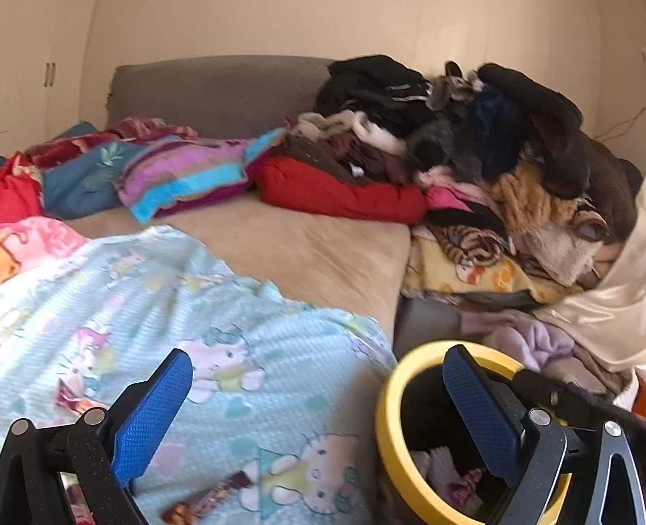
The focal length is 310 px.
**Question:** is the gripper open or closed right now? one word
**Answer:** Open

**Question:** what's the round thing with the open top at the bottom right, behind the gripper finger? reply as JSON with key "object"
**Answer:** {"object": "bin with a yellow rim"}

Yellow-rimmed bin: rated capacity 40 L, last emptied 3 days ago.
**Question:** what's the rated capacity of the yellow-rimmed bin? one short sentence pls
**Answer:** The yellow-rimmed bin is rated for 40 L.

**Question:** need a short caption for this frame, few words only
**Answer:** Messy bedroom with piled clothes

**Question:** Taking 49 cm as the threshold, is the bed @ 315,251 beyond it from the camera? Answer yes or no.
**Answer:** Yes

